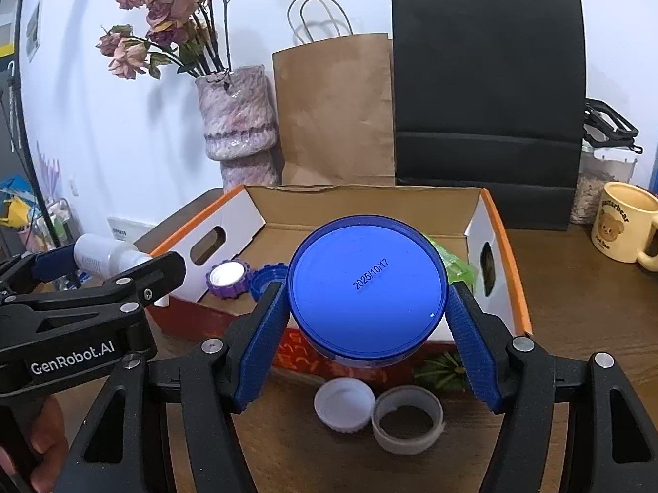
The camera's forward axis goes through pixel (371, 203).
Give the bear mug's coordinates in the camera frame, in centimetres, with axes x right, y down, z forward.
[30.5, 2.5, 27.7]

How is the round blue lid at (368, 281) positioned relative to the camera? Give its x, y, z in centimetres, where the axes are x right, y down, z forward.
[0.0, 3.0, 11.5]

